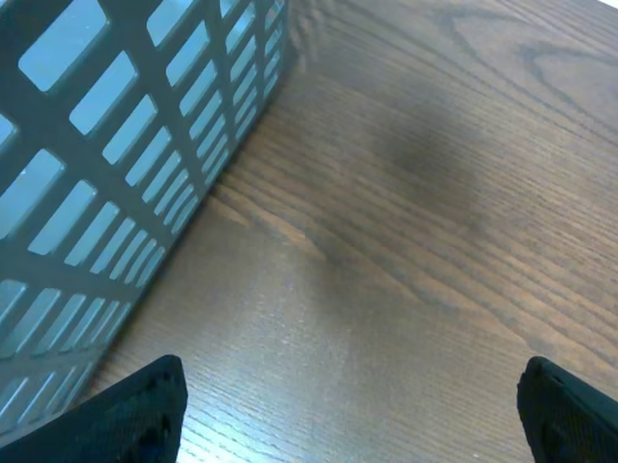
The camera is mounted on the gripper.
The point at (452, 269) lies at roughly 12 inches from the camera.
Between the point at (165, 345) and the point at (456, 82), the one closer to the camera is the point at (165, 345).
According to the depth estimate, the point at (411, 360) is 11 inches from the camera.
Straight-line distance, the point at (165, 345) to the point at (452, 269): 8 inches.
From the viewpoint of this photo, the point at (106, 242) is 7 inches away.
